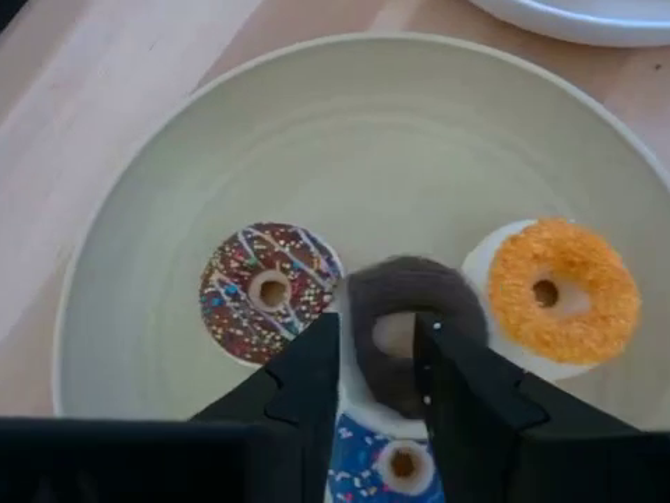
Question: Which of the two, the dark grey-brown mini donut at [412, 296] or the point at [462, 256], is further from the camera?
Answer: Of the dark grey-brown mini donut at [412, 296] and the point at [462, 256], the more distant from the viewpoint is the point at [462, 256].

Question: How far is the pale green plate at [154, 182] from where the picture was taken?
Answer: The pale green plate at [154, 182] sits 152 mm from the camera.

Question: depth of the blue-iced mini donut at [390, 458]
Answer: The estimated depth of the blue-iced mini donut at [390, 458] from the camera is 121 mm.

